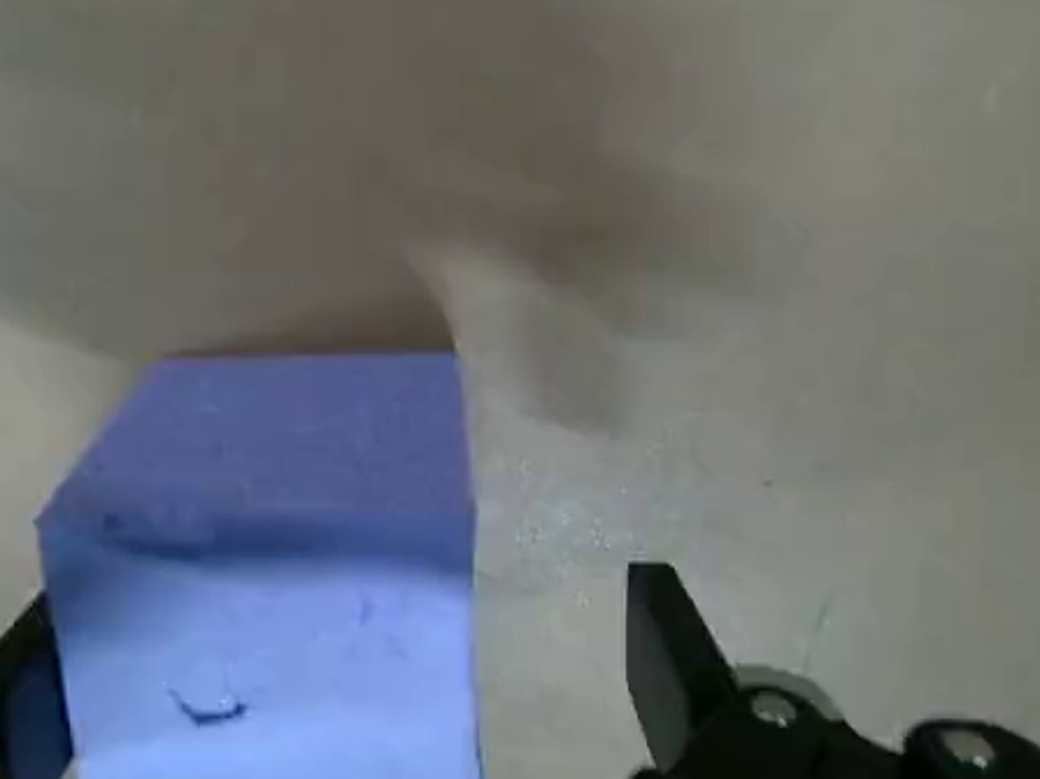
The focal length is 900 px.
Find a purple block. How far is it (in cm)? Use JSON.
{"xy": [261, 538], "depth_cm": 11.3}
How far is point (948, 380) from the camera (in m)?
0.180
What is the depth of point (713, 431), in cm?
18.3
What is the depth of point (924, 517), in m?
0.188
